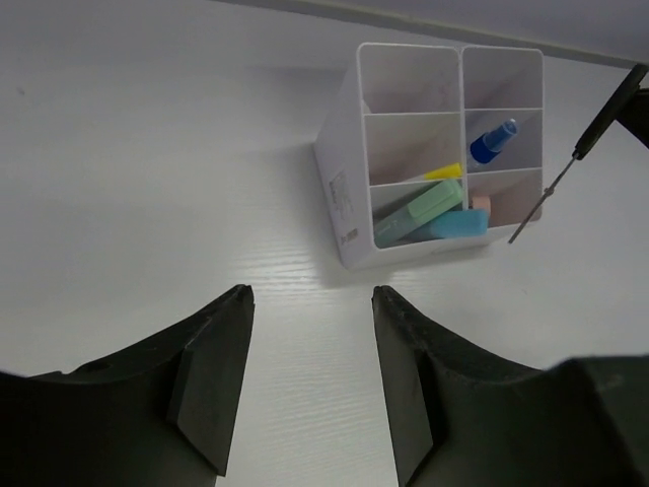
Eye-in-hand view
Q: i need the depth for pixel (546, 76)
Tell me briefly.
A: 57.5 centimeters.
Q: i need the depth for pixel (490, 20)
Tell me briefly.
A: 56.2 centimeters.
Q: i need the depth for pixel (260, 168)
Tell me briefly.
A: 38.9 centimeters.
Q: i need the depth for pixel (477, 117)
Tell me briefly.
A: 35.4 centimeters.
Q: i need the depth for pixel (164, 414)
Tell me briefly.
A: 7.2 centimeters.
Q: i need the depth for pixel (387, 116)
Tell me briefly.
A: 31.3 centimeters.
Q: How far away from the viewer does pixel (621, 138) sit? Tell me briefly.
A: Its depth is about 58.5 centimeters.
